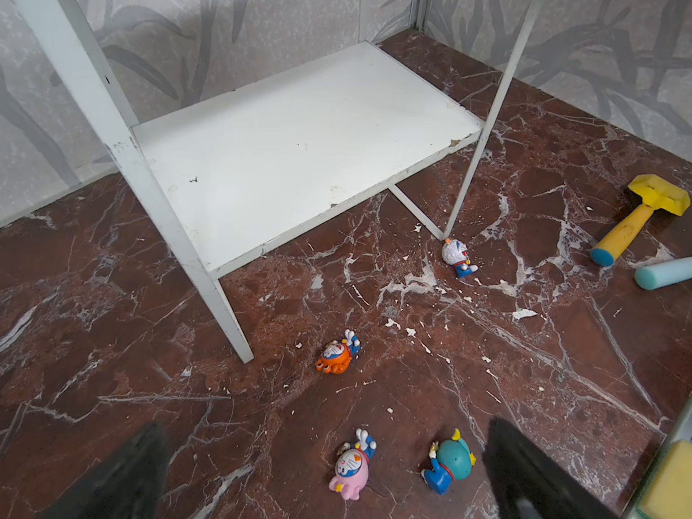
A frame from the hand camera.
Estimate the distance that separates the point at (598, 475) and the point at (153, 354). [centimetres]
approximately 45.3 cm
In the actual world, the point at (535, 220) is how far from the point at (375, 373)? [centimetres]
approximately 30.3 cm
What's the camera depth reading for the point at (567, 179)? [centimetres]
approximately 51.8 cm
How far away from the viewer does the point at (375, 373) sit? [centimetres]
approximately 36.3 cm
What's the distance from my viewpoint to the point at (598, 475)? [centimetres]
approximately 32.0 cm
